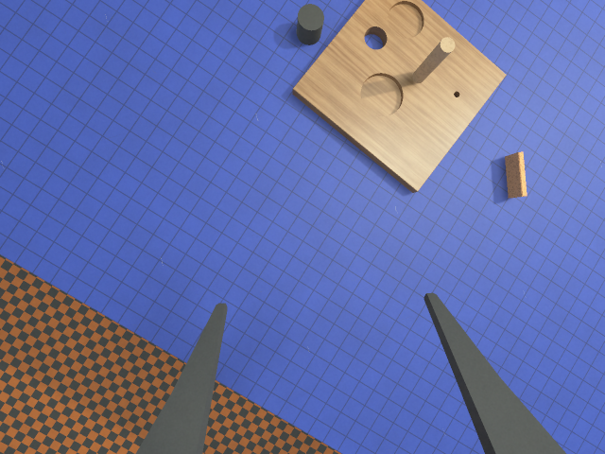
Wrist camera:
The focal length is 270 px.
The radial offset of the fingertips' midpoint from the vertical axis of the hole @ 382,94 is 226 millimetres.
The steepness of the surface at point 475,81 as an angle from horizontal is 0°.
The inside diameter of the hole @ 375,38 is 29 millimetres.
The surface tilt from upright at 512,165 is 0°.
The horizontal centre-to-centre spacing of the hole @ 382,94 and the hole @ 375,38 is 71 millimetres.
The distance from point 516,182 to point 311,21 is 325 millimetres.
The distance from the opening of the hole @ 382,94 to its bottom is 6 millimetres.
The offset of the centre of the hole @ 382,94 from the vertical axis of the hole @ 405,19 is 101 millimetres.
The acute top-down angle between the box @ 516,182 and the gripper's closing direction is 88°.
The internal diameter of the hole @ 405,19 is 48 millimetres.
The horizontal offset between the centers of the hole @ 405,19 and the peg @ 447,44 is 74 millimetres.
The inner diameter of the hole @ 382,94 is 55 millimetres.
